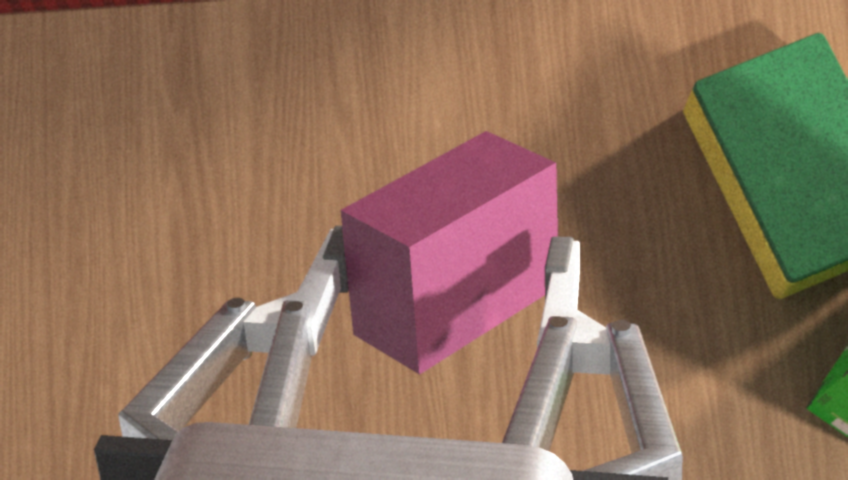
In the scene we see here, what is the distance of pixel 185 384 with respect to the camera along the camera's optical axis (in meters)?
0.411

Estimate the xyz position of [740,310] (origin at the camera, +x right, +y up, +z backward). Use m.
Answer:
(0.145, -0.032, -0.793)

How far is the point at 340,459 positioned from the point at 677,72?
50.5cm

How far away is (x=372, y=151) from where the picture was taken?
814mm

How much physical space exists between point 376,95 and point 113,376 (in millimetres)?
179

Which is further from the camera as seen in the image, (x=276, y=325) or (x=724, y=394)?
(x=724, y=394)

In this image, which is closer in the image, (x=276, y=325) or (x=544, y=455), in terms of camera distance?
(x=544, y=455)

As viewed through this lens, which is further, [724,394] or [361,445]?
[724,394]

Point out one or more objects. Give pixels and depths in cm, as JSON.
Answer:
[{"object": "sponge", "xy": [781, 158], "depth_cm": 77.6}]

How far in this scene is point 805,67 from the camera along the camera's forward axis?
78.8 cm

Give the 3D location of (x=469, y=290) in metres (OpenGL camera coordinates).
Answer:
(0.012, -0.013, -0.450)

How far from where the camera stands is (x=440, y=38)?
829mm

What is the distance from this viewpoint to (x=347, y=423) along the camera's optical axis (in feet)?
2.553

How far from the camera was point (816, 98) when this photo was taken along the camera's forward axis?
0.784 meters

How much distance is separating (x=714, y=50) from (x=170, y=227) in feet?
0.888

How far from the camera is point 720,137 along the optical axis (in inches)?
30.67

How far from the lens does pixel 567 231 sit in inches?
31.62

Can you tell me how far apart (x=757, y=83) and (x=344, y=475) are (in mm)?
481
